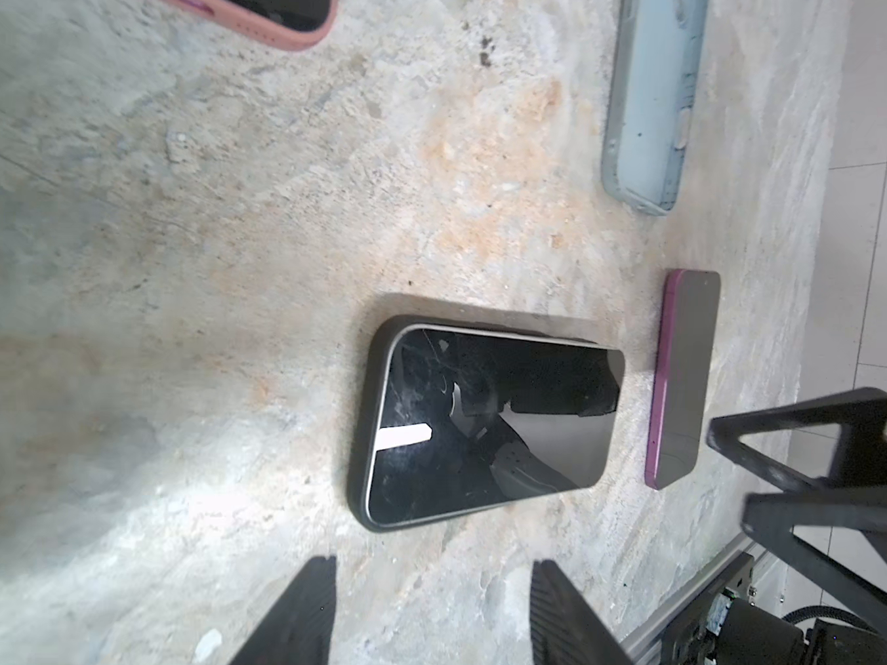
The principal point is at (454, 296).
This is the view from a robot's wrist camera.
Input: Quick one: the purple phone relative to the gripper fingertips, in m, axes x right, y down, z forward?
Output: (0.182, -0.017, 0.222)
